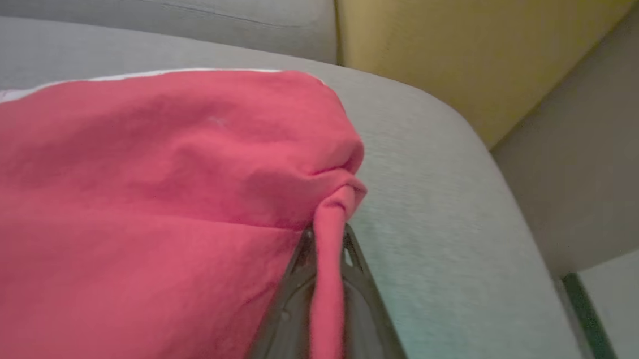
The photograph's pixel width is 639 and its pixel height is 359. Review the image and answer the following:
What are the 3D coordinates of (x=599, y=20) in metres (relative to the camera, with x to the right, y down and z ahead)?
(0.337, -0.193, 0.331)

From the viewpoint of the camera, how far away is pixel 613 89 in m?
0.371

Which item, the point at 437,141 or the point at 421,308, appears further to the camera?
the point at 437,141

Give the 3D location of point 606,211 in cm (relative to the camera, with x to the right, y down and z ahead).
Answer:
(40.7, 4.3, 37.2)

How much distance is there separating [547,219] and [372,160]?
0.421 m

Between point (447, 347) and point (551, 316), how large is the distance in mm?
94

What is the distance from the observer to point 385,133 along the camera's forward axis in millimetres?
241

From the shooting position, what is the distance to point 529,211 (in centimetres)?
47.6

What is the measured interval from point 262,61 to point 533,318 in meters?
0.293

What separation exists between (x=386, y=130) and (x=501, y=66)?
24.9 centimetres

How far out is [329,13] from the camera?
45.5 cm

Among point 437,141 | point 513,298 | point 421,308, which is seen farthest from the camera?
point 437,141

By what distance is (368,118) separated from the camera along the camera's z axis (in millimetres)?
249

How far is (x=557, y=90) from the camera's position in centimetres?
44.5

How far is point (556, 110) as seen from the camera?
450 millimetres

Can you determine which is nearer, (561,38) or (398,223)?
(398,223)

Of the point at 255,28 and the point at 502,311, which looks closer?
the point at 502,311

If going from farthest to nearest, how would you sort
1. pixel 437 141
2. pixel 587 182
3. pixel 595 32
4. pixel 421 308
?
1. pixel 587 182
2. pixel 595 32
3. pixel 437 141
4. pixel 421 308

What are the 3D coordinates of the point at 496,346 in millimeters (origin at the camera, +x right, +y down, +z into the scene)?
(99, 93, 143)

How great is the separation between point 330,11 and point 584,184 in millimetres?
467

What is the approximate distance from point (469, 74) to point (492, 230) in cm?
26.5

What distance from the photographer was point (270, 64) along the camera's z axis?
270 millimetres

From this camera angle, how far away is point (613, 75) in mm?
374
